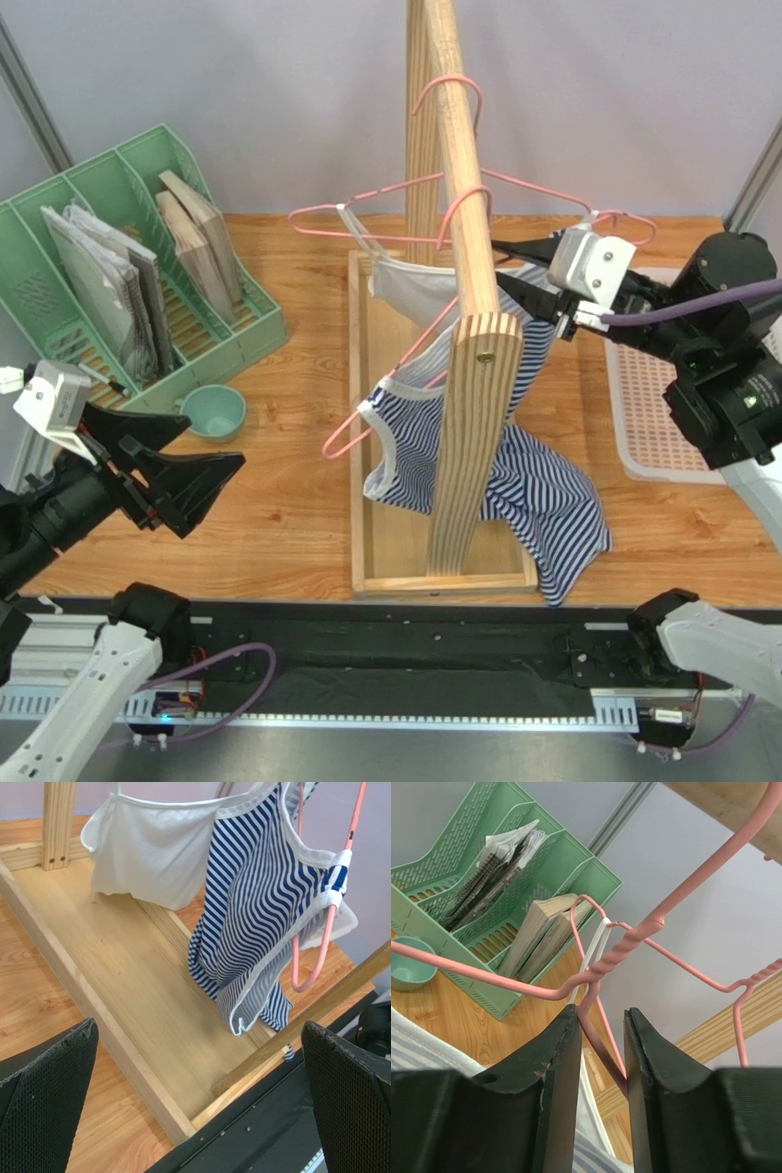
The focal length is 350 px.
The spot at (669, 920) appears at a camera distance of 759 mm.
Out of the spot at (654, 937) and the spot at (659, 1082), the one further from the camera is the spot at (654, 937).
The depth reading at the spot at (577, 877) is 747 mm.
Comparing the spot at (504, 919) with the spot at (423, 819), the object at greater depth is the spot at (504, 919).
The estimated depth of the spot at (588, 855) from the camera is 728 mm.
